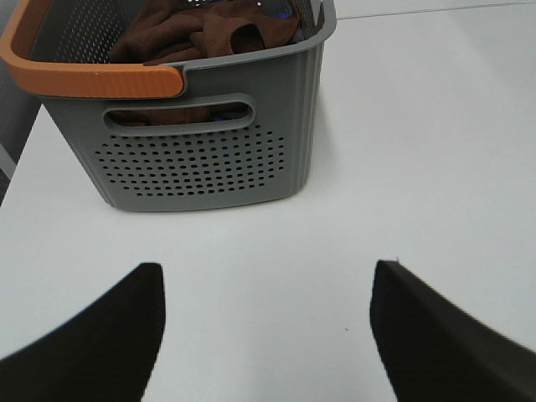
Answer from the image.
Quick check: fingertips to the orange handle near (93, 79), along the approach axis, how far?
0.205 meters
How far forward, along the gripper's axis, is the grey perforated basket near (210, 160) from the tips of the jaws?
0.262 meters
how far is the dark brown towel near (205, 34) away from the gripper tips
0.340 meters
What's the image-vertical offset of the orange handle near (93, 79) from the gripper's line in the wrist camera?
0.035 meters up
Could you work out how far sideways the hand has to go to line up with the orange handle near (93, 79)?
0.121 meters to the left
